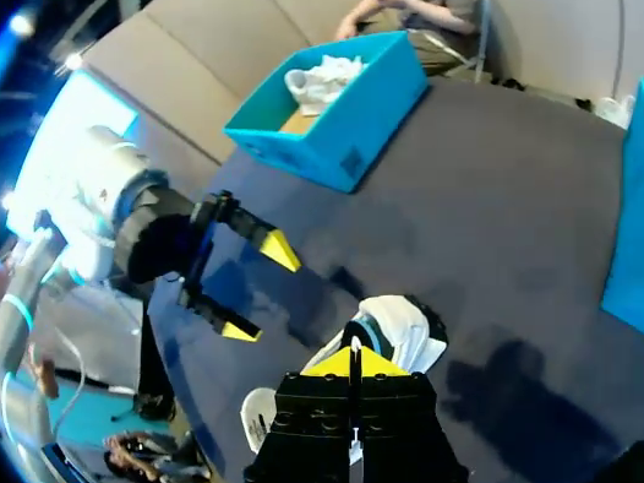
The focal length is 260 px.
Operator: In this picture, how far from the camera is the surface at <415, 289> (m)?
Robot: 0.304m
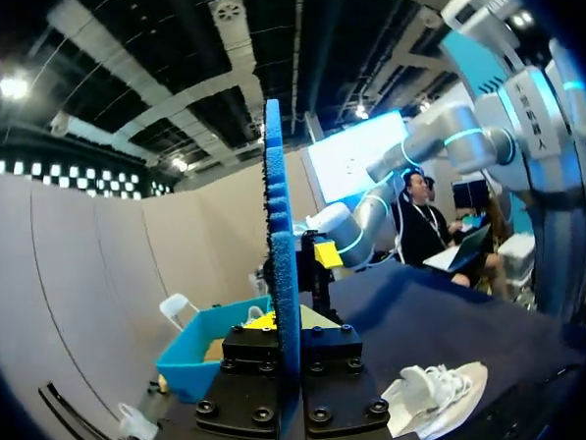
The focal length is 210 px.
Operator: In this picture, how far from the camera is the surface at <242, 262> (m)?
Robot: 2.576m
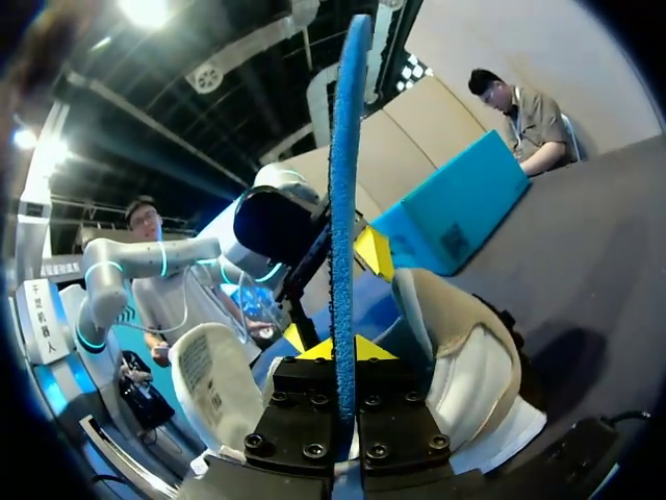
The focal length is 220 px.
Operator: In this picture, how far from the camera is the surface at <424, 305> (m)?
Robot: 0.086m
